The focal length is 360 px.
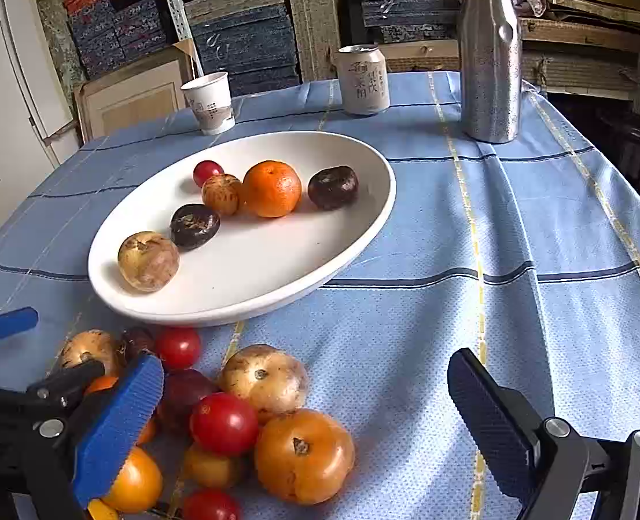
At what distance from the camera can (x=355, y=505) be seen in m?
0.13

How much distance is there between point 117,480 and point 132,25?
166.2 centimetres

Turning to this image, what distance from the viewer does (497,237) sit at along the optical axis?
0.24m

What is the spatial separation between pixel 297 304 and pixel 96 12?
173.2 cm

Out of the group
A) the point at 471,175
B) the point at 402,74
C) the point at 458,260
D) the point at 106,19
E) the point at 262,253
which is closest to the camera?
the point at 458,260

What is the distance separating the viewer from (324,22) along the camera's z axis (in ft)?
3.60

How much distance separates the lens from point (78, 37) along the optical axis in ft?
3.76

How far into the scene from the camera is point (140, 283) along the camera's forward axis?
0.22m

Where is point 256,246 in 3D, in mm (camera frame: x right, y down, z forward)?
(-49, -10, 269)

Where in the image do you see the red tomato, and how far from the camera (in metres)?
[223,423], 0.136 metres

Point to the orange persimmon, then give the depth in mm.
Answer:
[304,455], 130 mm

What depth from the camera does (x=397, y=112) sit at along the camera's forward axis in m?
0.44

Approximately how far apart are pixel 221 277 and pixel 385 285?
0.11 m

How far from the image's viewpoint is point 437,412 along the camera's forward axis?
160 mm

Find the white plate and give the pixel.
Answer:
(351,240)

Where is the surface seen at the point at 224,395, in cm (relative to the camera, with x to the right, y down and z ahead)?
(-4.2, 6.0, 14.7)

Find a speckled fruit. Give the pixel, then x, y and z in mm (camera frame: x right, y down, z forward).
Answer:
(221, 193), at (-83, -56, 290)

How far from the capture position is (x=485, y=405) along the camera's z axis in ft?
0.28

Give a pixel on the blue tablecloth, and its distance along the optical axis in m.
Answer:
[564,228], 0.237 m

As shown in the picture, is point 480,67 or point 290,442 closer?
point 290,442

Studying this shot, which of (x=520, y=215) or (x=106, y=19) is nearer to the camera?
(x=520, y=215)

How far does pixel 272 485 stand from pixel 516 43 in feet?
1.33

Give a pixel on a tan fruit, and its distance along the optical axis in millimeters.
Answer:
(147,261), 223 millimeters
